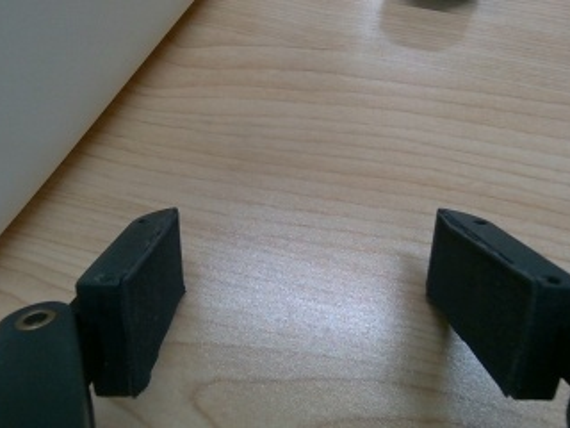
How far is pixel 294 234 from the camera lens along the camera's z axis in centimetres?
11.7

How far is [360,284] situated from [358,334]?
14 millimetres

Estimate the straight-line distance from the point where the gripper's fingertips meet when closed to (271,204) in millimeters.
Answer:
16

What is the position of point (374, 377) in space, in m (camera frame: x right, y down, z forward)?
(0.023, 0.041, 0.099)

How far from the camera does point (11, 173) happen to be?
10.2cm

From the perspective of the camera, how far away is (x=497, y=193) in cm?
12.4

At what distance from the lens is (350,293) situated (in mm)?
109

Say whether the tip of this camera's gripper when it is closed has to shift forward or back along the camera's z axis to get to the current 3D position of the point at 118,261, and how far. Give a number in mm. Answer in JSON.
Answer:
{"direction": "back", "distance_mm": 45}

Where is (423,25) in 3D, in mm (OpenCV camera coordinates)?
(58, -79, 164)

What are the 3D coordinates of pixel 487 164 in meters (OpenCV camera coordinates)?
(0.066, -0.016, 0.129)

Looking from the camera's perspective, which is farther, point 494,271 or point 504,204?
point 504,204

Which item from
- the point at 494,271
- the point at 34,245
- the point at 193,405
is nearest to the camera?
the point at 494,271

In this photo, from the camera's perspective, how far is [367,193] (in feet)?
0.406

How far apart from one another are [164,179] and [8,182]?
0.141ft

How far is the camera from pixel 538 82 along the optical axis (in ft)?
0.486

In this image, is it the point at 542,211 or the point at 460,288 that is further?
the point at 542,211

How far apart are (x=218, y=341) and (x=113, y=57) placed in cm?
9.5

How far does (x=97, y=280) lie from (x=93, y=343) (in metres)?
0.012

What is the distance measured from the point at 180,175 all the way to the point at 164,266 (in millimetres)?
52

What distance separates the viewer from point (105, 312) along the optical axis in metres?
0.063

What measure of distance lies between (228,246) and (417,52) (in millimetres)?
109

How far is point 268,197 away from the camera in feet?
0.402

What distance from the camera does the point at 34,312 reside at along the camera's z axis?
6.1cm

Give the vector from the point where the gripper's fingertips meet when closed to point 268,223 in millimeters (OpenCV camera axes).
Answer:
(-10, -3, 6)

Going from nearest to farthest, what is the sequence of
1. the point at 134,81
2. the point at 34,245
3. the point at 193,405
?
1. the point at 193,405
2. the point at 34,245
3. the point at 134,81

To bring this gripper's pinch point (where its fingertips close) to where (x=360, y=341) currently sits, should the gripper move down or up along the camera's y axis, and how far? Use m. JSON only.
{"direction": "down", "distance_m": 0.027}

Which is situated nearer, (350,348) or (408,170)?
(350,348)
